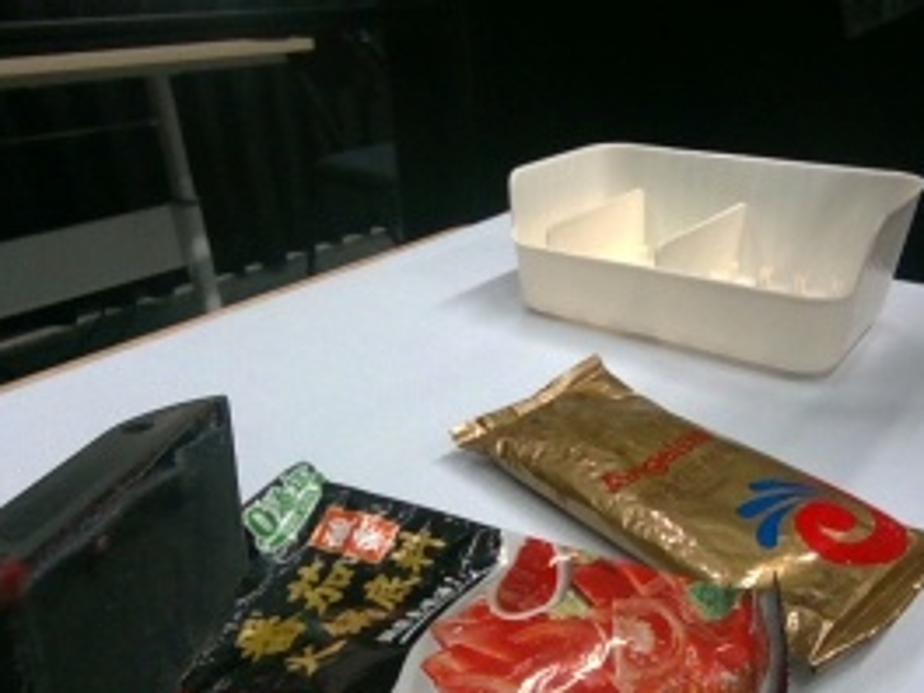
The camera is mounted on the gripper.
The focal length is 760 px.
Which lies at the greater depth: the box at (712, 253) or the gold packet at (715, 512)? box
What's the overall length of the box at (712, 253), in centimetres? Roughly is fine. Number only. 24
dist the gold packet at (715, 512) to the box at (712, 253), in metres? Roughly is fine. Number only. 0.27
